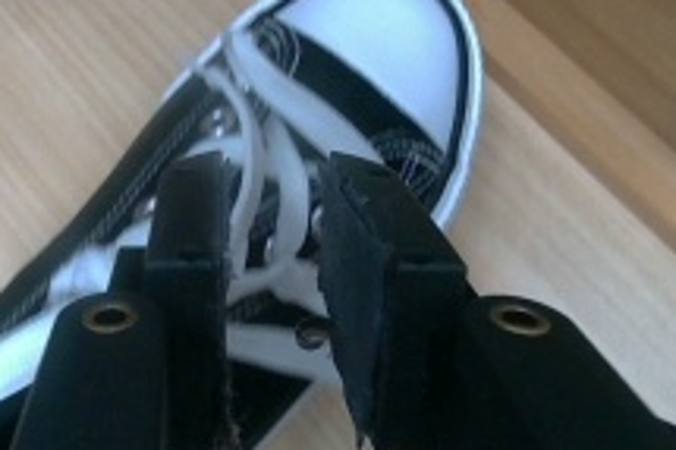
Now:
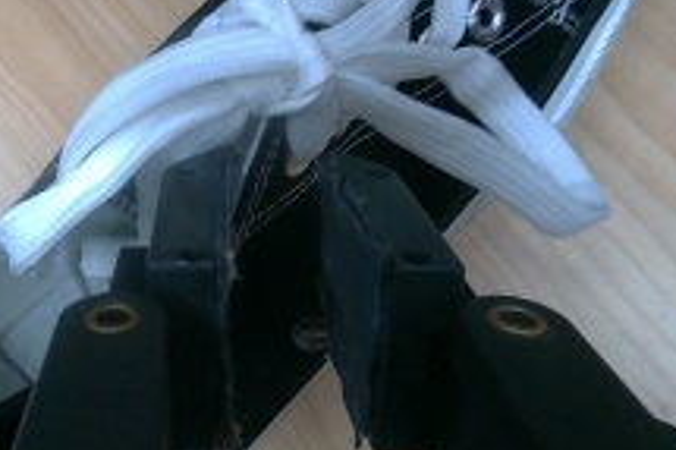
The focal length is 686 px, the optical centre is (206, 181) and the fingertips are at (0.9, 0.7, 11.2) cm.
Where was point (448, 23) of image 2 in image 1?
[289, 233]
